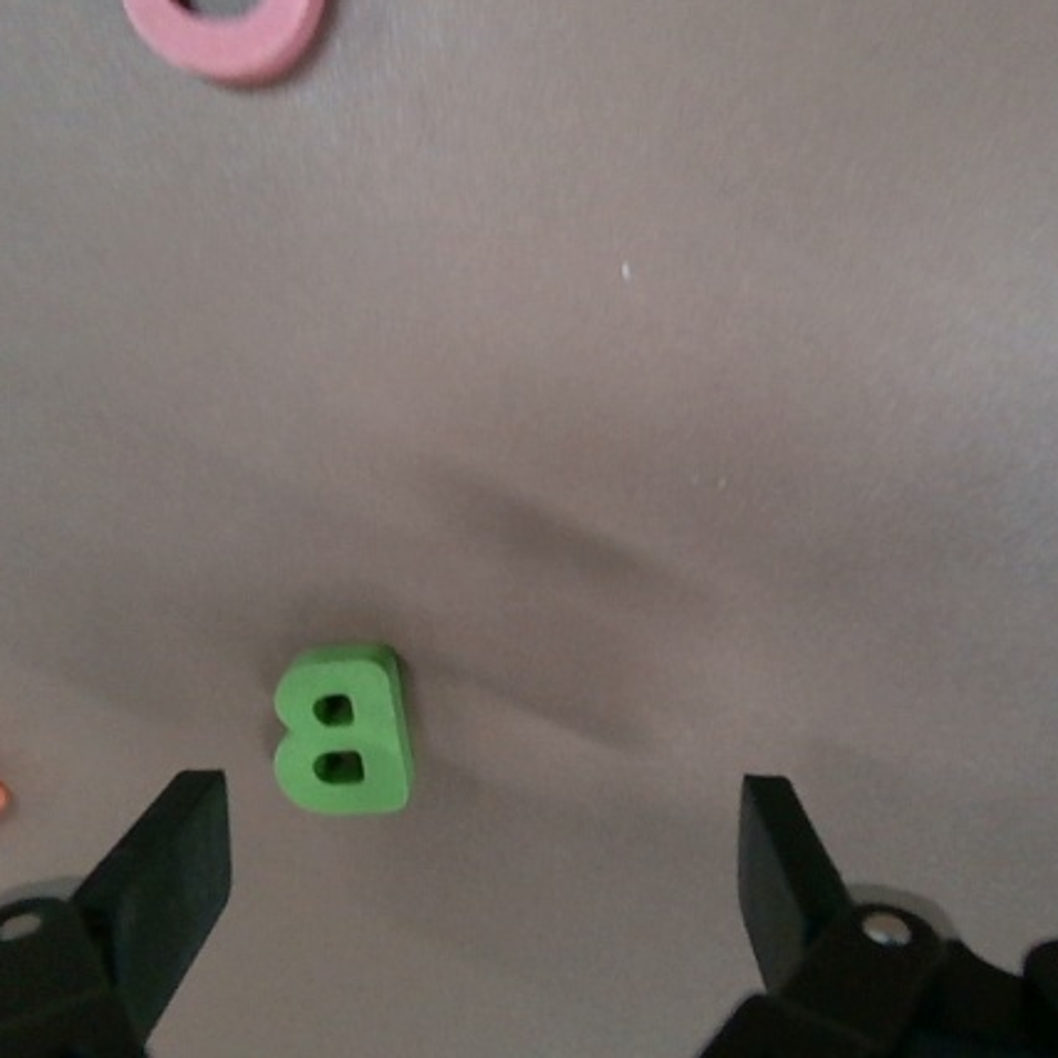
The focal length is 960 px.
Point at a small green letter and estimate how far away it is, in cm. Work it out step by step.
Position in the image: (345, 761)
Opposite edges: (344, 647), (344, 813)
Span in pixels = 813 - 647 = 166 px
Real span ≈ 3.3 cm
Distance from the camera = focal length · real span / span in pixels = 960 · 3.3 / 166 = 19.1 cm
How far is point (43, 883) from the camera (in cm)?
20.1
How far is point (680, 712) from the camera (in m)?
0.18
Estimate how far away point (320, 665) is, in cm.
17.5
